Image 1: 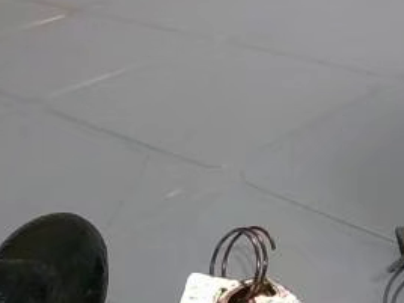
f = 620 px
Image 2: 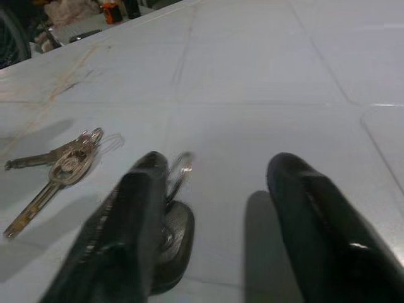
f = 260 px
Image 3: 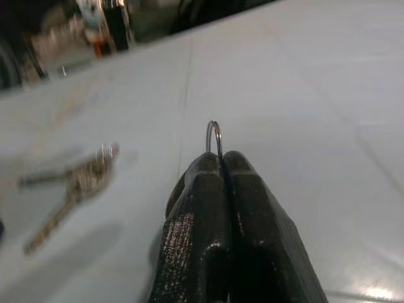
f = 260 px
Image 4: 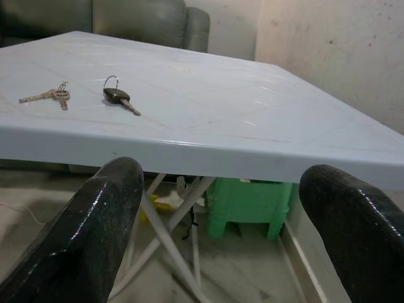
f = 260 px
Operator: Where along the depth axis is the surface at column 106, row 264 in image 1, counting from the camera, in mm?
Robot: The surface at column 106, row 264 in image 1 sits 101 mm from the camera.
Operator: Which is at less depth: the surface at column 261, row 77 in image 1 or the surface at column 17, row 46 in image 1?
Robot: Of the surface at column 261, row 77 in image 1 and the surface at column 17, row 46 in image 1, the lower depth value goes to the surface at column 261, row 77 in image 1.
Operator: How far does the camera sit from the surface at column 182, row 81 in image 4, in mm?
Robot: The range from the camera to the surface at column 182, row 81 in image 4 is 534 mm.
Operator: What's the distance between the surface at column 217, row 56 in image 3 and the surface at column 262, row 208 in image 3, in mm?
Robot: Straight-line distance, the surface at column 217, row 56 in image 3 to the surface at column 262, row 208 in image 3: 259 mm.
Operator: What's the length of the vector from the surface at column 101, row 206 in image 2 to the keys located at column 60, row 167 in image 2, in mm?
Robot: distance from the surface at column 101, row 206 in image 2 to the keys located at column 60, row 167 in image 2 is roughly 98 mm
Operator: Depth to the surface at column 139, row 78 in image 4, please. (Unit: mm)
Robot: Relative to the camera, the surface at column 139, row 78 in image 4 sits at a depth of 508 mm.
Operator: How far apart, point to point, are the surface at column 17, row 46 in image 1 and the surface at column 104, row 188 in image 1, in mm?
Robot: The 3D distance between the surface at column 17, row 46 in image 1 and the surface at column 104, row 188 in image 1 comes to 180 mm.
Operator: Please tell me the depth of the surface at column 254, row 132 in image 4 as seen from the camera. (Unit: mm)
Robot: The surface at column 254, row 132 in image 4 has a depth from the camera of 351 mm.
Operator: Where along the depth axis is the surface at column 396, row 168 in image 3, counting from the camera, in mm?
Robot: The surface at column 396, row 168 in image 3 is at a depth of 124 mm.
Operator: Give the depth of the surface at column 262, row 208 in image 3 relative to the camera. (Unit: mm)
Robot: The distance from the camera to the surface at column 262, row 208 in image 3 is 63 mm.
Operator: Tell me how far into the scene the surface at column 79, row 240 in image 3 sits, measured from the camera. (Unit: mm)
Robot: The distance between the camera and the surface at column 79, row 240 in image 3 comes out to 126 mm.
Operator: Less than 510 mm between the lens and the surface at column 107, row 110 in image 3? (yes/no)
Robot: yes
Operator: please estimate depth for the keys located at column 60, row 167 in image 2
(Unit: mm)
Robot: The range from the camera to the keys located at column 60, row 167 in image 2 is 148 mm.
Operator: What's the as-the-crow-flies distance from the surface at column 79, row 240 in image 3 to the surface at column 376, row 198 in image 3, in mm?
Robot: The distance of the surface at column 79, row 240 in image 3 from the surface at column 376, row 198 in image 3 is about 143 mm.
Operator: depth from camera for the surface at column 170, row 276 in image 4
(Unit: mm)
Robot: The surface at column 170, row 276 in image 4 lies at roughly 900 mm from the camera.
